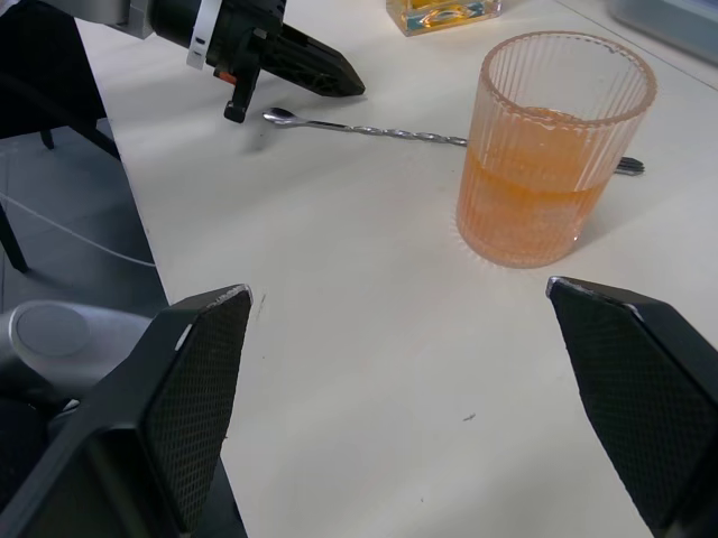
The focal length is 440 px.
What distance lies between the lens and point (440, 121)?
0.308m

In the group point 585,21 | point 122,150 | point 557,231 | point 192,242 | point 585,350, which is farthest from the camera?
point 585,21

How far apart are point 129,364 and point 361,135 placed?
0.264 metres

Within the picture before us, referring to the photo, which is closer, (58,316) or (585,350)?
(585,350)

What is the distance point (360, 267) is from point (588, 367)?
0.163 metres

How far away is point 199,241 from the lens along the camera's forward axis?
25.6 centimetres

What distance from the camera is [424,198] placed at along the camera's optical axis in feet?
0.883

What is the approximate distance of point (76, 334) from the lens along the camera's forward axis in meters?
0.395

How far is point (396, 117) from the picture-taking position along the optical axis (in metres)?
0.313

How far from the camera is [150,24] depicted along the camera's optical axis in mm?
268

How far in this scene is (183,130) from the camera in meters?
0.315

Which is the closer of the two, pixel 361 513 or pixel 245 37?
pixel 361 513

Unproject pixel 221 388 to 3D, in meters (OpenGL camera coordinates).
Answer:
(-0.025, -0.023, -0.082)

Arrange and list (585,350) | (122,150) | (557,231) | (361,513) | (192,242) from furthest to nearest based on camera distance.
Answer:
(122,150) → (192,242) → (557,231) → (361,513) → (585,350)

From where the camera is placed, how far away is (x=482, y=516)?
171 mm

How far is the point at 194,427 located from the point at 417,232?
200 millimetres

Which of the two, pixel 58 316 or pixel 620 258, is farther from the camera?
pixel 58 316

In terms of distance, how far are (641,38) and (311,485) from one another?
0.409 meters

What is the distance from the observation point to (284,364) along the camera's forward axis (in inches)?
8.32

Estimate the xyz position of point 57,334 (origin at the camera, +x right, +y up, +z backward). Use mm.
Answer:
(-266, -61, -386)

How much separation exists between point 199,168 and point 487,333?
20.9 centimetres

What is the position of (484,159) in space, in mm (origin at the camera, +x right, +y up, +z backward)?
(57, 48, -201)

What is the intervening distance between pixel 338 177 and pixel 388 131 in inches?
2.08
